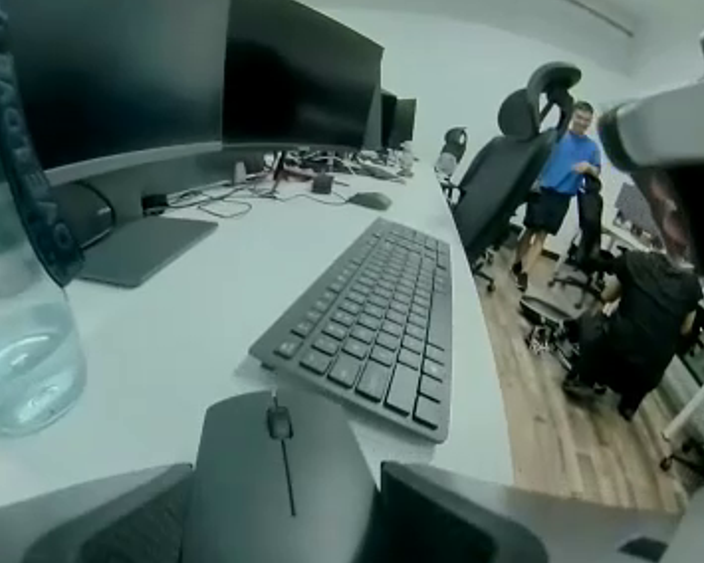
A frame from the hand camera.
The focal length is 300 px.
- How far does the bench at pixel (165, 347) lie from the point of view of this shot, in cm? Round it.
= 19
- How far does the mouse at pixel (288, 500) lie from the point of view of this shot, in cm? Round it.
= 7
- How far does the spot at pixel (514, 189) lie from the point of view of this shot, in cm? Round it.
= 51
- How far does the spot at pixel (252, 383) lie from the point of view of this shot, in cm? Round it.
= 18
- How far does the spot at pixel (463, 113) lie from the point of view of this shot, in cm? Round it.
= 357
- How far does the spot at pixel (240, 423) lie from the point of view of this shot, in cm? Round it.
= 9
